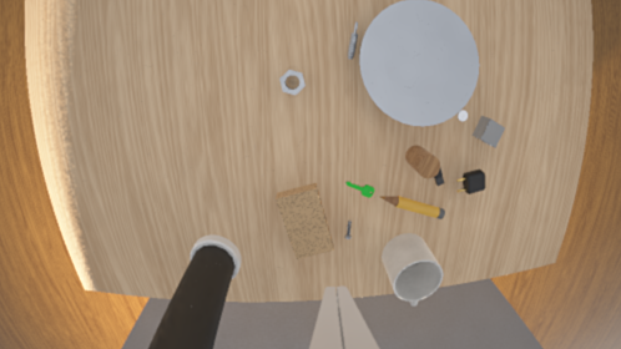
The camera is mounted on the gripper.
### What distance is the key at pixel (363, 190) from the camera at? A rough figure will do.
approx. 0.49 m

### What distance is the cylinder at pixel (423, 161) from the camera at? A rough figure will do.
approx. 0.42 m

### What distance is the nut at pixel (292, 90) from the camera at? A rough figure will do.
approx. 0.42 m

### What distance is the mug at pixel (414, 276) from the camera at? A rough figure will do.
approx. 0.52 m

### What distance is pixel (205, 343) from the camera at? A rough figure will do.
approx. 0.32 m

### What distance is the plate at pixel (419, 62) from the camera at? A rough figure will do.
approx. 0.43 m

